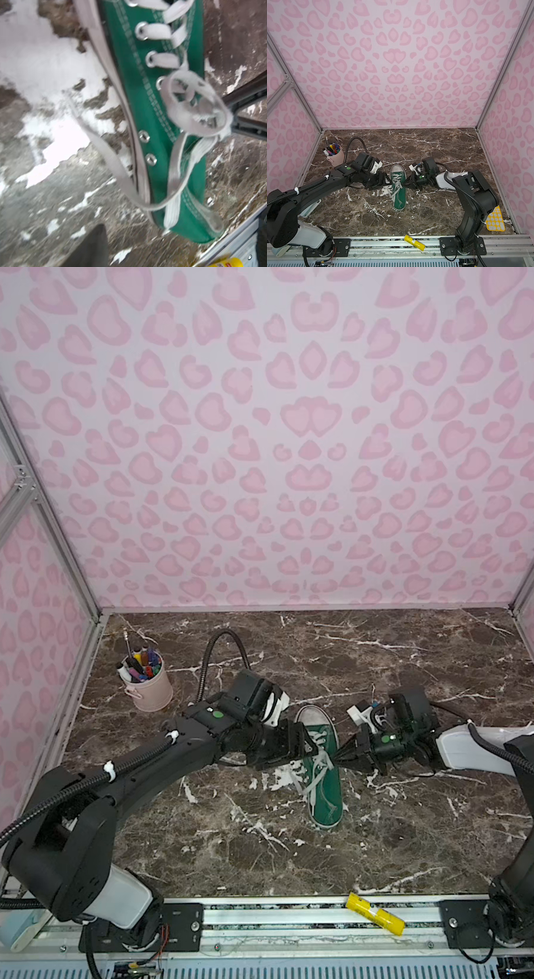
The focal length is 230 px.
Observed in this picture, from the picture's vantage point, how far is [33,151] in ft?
0.546

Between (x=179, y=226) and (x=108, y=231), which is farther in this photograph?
(x=108, y=231)

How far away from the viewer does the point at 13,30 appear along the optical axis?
13.9cm

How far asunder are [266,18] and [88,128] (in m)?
0.228

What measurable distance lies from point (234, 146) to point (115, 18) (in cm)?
21.8

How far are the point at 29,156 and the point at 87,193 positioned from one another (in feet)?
0.171

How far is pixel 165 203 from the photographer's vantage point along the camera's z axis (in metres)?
0.165

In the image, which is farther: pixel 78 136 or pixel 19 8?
pixel 78 136

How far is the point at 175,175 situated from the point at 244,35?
0.553 ft

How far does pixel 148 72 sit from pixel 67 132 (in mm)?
71

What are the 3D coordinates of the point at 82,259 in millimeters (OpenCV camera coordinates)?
(-15, 38, 83)

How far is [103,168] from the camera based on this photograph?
0.195m

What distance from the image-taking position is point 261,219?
36.5cm

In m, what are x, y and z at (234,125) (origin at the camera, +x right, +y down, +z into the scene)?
(0.071, -0.005, 0.147)

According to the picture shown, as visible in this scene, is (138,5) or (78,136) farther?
(78,136)

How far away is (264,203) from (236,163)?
0.450 feet

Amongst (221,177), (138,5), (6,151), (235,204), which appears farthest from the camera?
(235,204)

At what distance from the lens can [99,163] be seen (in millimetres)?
192

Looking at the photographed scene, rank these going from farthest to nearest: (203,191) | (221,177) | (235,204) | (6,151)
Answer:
(235,204), (221,177), (203,191), (6,151)

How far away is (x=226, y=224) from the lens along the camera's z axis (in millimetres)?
320

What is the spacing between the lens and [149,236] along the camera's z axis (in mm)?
247

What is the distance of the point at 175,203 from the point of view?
0.170m

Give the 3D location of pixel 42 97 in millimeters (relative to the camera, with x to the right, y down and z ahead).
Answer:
(-55, -22, 157)
